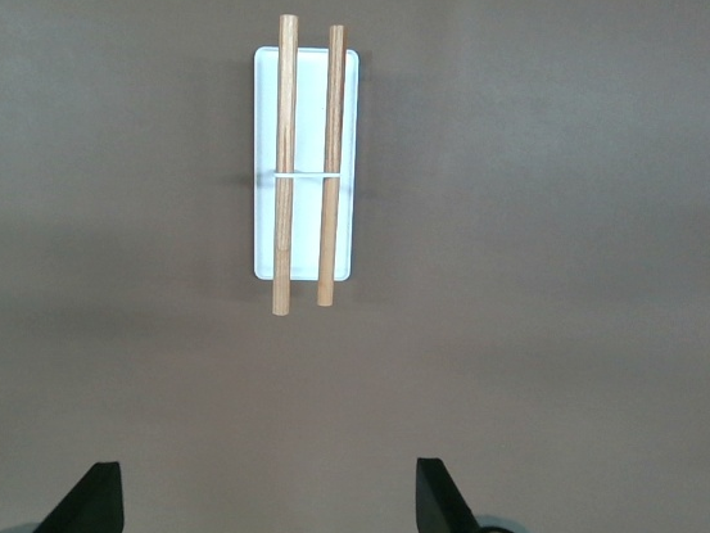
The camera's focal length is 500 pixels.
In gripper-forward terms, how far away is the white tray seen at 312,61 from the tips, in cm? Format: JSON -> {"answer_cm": 36.0}
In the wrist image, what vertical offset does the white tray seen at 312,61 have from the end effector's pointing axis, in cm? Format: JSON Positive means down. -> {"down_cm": -25.4}
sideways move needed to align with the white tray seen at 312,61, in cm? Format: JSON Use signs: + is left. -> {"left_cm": -1.9}
